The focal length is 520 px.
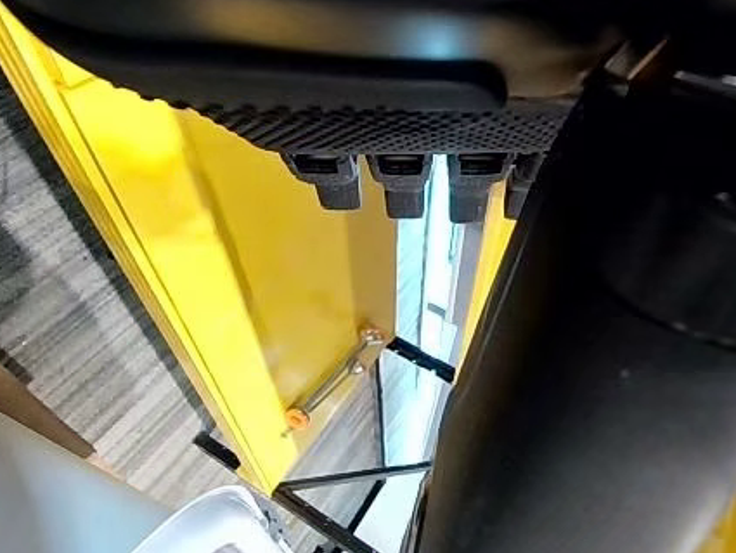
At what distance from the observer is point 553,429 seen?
2.30 inches

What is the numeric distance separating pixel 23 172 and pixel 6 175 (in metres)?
0.02

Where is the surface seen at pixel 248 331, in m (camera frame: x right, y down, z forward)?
(-0.171, 0.080, 0.802)

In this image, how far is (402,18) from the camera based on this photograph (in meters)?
0.06

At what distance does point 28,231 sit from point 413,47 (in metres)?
0.80

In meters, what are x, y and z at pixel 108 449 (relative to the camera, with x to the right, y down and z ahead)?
(-0.461, 0.310, 1.037)

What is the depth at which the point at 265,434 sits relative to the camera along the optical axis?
99.8 cm

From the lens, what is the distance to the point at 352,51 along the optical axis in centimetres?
6.1

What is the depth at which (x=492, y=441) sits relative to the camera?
6.7 cm

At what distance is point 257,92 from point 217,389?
793 mm

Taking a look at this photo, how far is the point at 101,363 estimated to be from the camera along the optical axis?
92.7cm

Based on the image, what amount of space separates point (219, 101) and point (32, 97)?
1.539 feet

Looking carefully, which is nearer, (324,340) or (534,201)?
(534,201)

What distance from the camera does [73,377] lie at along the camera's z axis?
0.90 m

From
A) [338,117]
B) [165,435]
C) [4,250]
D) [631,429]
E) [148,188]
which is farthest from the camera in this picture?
[165,435]

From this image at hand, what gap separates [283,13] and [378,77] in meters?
0.01

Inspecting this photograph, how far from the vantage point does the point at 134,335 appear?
95.0 centimetres

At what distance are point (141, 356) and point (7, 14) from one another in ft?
2.27

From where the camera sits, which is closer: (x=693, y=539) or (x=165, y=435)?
(x=693, y=539)

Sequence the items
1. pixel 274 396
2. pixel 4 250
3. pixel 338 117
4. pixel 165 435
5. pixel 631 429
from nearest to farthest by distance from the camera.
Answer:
pixel 631 429, pixel 338 117, pixel 4 250, pixel 274 396, pixel 165 435

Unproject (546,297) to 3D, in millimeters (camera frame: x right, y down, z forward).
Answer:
(19, 2, 55)

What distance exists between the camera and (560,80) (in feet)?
0.20
